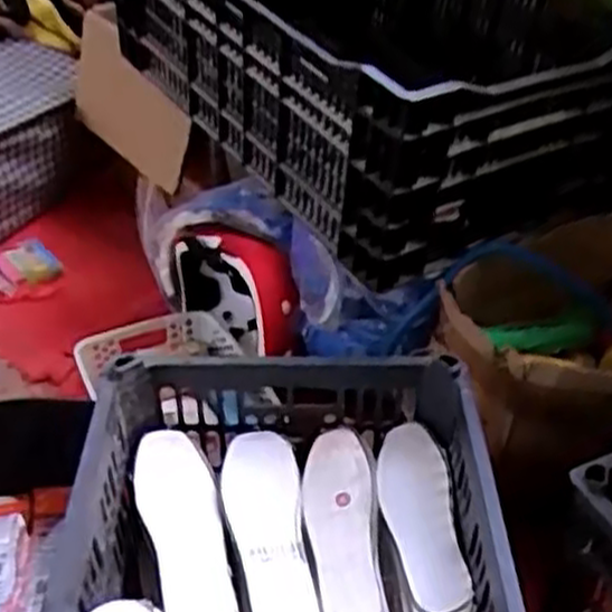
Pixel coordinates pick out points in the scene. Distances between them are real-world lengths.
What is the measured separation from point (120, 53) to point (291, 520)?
2.859 feet

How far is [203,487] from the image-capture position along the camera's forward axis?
843 mm

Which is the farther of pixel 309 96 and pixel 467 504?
pixel 309 96

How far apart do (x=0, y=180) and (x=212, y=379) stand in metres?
0.902

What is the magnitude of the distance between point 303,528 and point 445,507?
0.135 metres

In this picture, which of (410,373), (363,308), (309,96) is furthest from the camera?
(363,308)

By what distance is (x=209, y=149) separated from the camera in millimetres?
1361

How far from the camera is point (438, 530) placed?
0.798 metres

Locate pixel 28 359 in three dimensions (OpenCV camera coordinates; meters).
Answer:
(-0.398, 0.081, 1.331)

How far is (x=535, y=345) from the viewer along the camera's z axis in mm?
1012

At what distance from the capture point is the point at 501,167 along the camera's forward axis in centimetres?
94.3

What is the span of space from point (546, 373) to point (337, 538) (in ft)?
0.861

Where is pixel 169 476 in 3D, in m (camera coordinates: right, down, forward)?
(-0.130, 0.164, 0.859)

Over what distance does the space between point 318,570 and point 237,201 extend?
1.883 ft

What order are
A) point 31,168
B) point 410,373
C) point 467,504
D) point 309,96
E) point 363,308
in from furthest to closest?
point 31,168 → point 363,308 → point 309,96 → point 410,373 → point 467,504

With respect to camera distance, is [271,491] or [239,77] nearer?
[271,491]

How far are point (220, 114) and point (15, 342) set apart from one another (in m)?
0.510

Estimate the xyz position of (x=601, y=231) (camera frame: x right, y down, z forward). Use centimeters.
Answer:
(36.9, -9.4, 108.3)

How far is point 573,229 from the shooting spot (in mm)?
1066

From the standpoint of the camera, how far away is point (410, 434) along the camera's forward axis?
89.8cm

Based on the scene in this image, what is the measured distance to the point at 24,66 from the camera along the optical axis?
1781 millimetres

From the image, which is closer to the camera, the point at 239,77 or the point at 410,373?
the point at 410,373

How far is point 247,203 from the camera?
1183 mm
